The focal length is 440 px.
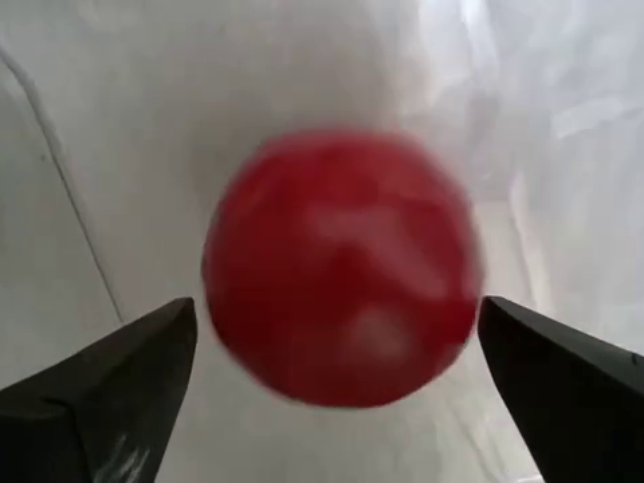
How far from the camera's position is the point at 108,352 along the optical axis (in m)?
0.07

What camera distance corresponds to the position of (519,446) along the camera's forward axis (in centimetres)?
16.6

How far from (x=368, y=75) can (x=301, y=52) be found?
0.02 meters

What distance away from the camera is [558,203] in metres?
0.13

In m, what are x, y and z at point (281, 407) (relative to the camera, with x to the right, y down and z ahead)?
(-0.015, 0.062, 0.160)

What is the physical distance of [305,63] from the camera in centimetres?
11.4

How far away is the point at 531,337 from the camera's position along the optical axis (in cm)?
8.8

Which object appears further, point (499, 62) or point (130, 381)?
point (499, 62)

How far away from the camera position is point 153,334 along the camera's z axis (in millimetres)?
81

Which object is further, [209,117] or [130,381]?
[209,117]

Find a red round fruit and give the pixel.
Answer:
(340,266)

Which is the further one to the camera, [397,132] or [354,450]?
[354,450]

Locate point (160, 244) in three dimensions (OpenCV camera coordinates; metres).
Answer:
(-0.051, 0.001, 0.135)

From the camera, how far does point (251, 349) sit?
98mm

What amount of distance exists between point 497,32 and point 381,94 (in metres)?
0.03

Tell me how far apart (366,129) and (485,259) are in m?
0.06

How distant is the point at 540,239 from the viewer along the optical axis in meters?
0.13
